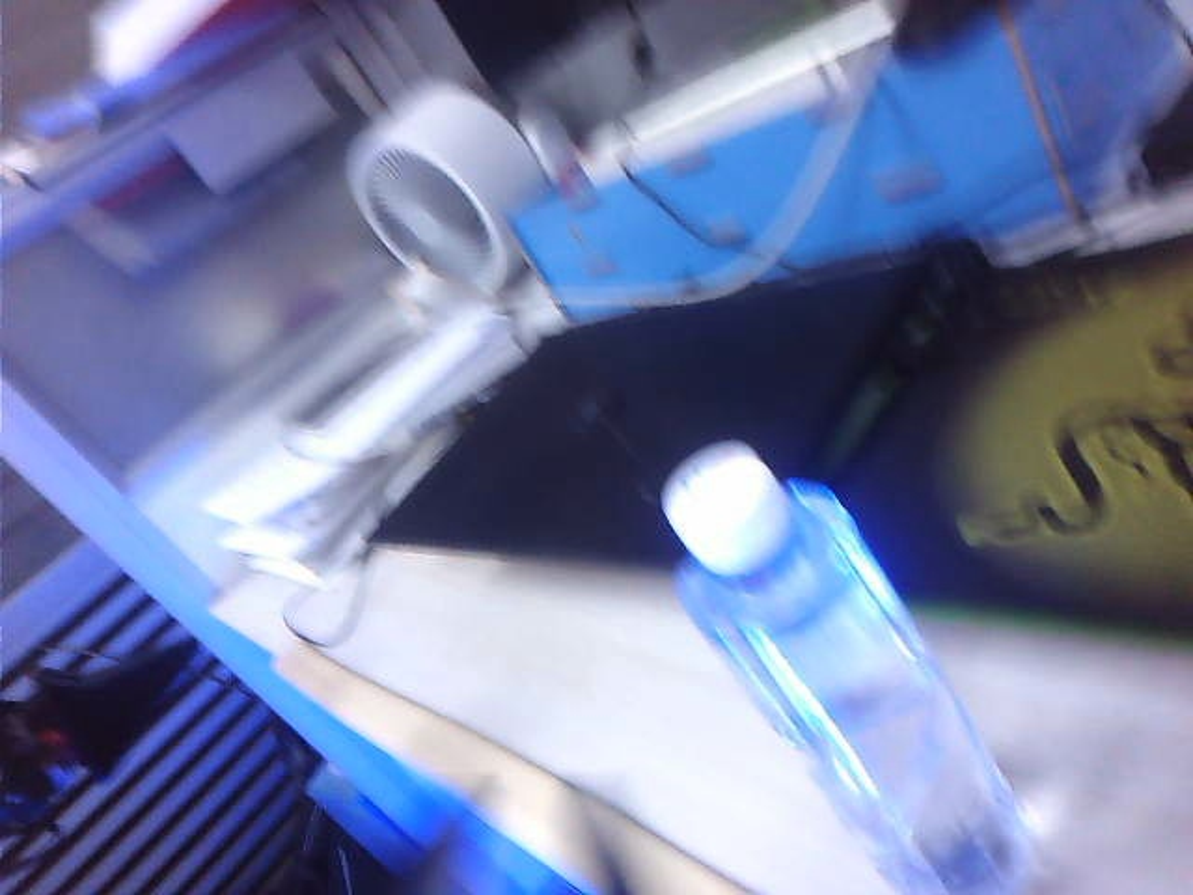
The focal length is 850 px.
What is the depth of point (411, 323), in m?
1.006
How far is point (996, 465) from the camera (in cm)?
35.8
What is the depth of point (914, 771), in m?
0.264
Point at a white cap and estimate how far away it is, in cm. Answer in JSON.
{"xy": [727, 504], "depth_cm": 23.4}
